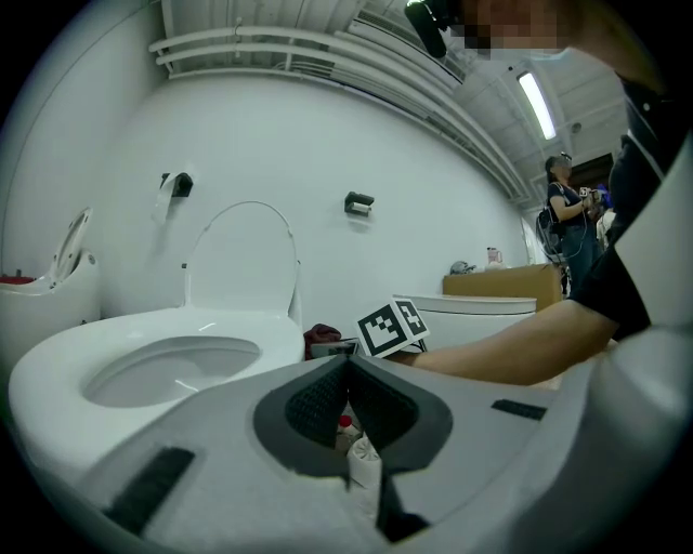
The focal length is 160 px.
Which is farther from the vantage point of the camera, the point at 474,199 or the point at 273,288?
the point at 474,199

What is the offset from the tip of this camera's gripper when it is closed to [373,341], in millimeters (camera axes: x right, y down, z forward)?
(26, 31, 93)

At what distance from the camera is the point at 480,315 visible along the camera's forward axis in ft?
1.51

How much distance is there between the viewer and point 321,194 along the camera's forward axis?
96.2cm

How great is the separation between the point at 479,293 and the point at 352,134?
157.3cm

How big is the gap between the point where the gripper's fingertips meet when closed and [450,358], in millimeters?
152

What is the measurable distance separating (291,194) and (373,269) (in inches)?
27.12

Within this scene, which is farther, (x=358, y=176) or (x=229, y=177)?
(x=358, y=176)

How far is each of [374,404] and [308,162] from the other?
1235 mm

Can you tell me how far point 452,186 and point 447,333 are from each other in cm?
175.4

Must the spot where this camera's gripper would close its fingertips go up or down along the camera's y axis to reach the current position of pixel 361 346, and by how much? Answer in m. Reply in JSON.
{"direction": "down", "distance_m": 0.042}

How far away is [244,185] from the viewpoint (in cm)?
79.1

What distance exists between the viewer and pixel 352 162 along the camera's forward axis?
42.24 inches

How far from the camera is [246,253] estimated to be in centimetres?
48.1

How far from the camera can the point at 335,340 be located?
30.5cm

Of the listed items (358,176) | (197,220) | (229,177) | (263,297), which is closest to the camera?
(263,297)

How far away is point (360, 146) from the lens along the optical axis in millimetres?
1119

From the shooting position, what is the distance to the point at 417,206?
125.8 centimetres

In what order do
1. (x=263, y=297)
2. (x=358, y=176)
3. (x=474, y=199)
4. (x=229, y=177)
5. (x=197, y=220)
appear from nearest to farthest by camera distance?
(x=263, y=297)
(x=197, y=220)
(x=229, y=177)
(x=358, y=176)
(x=474, y=199)

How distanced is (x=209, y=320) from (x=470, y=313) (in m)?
0.79

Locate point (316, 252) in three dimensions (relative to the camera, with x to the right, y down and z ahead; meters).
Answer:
(-0.172, -0.137, 0.921)

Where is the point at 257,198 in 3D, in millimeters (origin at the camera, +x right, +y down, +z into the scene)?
(-511, -447, 815)

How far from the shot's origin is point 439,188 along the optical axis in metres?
1.42

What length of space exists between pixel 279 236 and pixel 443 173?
75.47 inches

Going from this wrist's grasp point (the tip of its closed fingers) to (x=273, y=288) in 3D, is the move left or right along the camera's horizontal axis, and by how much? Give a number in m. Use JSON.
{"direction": "left", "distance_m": 0.232}

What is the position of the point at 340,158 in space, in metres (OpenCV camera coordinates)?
(-0.045, -0.861, 1.040)

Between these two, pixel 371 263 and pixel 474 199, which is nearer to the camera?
pixel 371 263
